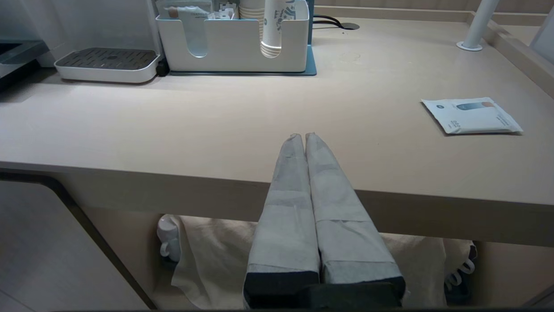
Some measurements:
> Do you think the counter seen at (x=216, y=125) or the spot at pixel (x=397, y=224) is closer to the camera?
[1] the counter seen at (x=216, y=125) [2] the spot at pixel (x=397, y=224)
[2]
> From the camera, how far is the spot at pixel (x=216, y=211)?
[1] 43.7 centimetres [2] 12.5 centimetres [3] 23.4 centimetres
[1]
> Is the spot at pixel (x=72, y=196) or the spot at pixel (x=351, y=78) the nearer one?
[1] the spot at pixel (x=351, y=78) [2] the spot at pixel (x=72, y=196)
[2]
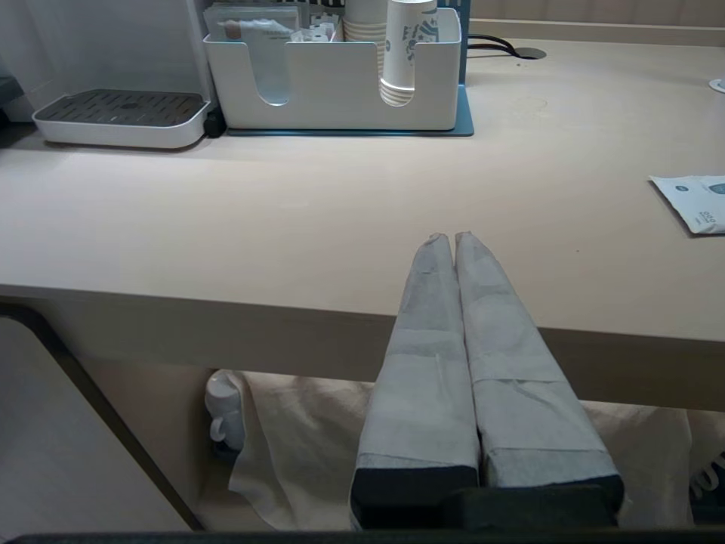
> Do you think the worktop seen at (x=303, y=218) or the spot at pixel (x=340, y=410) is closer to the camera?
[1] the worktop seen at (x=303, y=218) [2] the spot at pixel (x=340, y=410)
[1]
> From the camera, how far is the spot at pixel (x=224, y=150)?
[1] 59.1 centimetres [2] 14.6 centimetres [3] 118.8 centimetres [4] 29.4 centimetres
[1]
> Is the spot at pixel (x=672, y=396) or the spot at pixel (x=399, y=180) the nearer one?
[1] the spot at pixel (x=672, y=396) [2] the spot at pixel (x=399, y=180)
[1]
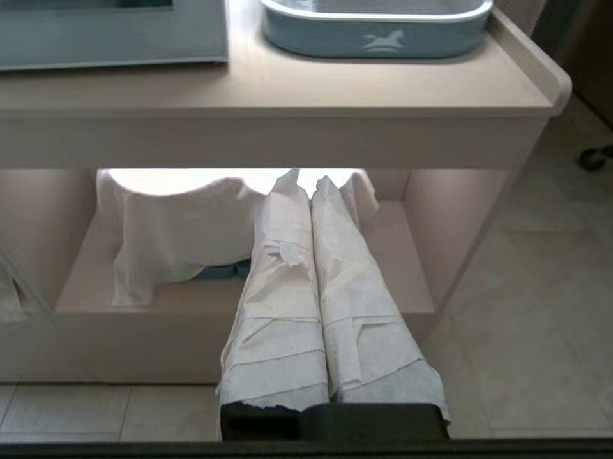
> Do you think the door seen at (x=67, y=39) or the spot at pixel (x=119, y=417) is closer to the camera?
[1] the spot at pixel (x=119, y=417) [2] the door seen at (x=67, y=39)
[2]
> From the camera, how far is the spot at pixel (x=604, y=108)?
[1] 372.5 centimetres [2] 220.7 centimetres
[2]
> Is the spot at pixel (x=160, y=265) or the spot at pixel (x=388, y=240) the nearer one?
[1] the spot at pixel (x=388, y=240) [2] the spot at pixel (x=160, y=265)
[2]
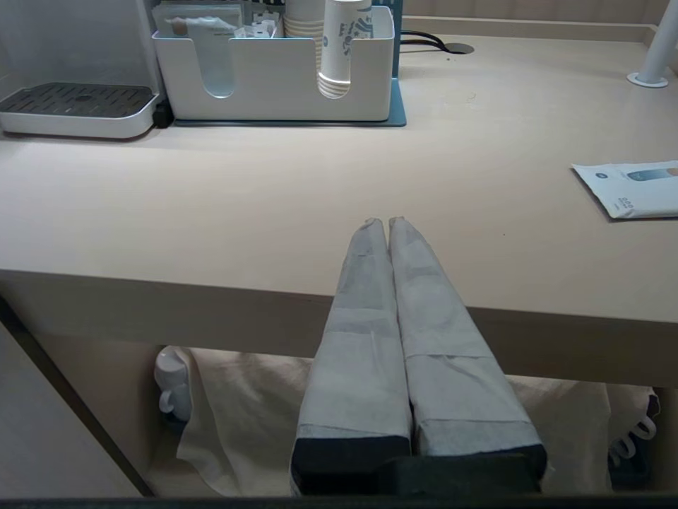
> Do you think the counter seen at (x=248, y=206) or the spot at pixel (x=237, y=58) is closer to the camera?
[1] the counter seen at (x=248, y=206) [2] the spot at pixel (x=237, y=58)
[1]
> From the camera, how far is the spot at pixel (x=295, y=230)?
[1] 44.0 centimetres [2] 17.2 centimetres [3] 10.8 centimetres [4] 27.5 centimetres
[1]
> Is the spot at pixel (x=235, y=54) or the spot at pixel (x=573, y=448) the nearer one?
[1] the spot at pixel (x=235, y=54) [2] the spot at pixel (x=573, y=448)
[1]
